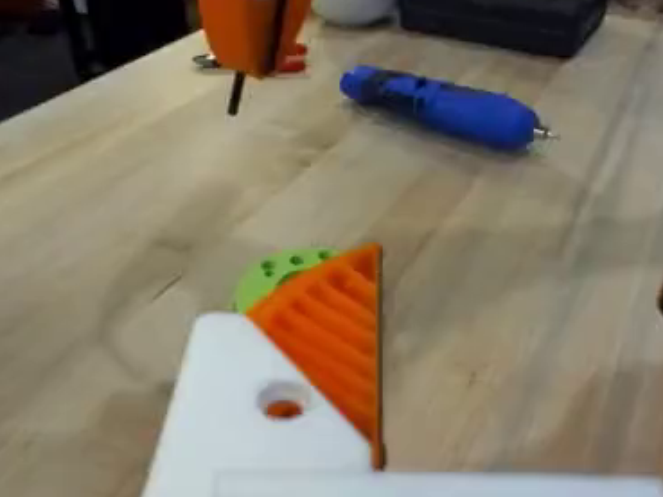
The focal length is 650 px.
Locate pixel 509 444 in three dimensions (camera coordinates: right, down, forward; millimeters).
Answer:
(93, 102, 339)

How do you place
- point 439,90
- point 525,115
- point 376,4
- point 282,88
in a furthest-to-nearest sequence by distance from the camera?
point 376,4 > point 282,88 > point 439,90 > point 525,115

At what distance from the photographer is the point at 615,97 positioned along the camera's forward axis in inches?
26.25

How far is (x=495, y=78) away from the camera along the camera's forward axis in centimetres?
72.0

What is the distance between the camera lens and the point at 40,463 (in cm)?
34.4

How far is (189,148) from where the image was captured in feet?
2.010

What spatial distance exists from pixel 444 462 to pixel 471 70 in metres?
0.521

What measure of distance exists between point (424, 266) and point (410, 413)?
5.14 inches

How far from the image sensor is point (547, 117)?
638 mm

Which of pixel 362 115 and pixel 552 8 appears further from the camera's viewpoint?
pixel 552 8

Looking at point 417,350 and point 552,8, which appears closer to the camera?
point 417,350

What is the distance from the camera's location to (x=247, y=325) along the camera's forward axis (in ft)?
0.504

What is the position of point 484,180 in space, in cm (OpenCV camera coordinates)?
(12.9, -5.8, 54.6)

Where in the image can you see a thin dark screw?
(236, 88)

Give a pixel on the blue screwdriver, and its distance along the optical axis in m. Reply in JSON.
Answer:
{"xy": [442, 103], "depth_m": 0.593}

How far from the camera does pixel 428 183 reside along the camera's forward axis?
547mm

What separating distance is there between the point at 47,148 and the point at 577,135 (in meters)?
0.496

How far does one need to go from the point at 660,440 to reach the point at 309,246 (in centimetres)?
25.9

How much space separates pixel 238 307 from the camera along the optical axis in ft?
1.335
